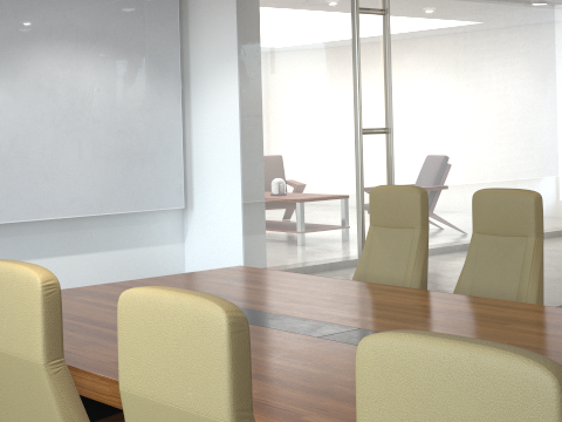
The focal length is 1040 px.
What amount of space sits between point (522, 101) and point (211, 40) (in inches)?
151

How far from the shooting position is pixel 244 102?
1021cm

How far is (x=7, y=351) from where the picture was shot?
9.84 ft

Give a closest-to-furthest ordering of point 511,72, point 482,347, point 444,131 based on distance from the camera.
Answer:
point 482,347 < point 511,72 < point 444,131

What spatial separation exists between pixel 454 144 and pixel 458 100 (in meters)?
0.35

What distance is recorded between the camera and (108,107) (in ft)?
33.4

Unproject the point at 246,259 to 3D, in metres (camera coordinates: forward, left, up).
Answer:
(10.36, 0.35, -0.48)

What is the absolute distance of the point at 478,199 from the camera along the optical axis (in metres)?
6.02

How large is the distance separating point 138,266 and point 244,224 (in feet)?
4.15

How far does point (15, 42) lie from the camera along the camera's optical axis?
9.47 metres

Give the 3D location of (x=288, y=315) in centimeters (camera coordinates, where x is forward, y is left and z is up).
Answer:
(494, -3, -49)

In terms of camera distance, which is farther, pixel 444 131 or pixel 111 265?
pixel 111 265

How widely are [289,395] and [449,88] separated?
5273 millimetres

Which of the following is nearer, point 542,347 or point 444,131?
point 542,347

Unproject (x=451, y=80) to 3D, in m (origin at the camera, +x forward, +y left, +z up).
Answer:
(8.31, -1.35, 1.04)

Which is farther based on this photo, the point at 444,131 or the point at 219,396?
the point at 444,131

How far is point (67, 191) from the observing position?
9920mm

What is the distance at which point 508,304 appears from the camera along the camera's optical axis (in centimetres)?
516

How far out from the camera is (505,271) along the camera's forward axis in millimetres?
5851

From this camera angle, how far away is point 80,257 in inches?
405

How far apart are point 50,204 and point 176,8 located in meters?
2.49

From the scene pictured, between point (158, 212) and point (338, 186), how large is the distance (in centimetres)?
241

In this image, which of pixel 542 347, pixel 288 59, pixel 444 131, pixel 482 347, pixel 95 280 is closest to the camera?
pixel 482 347
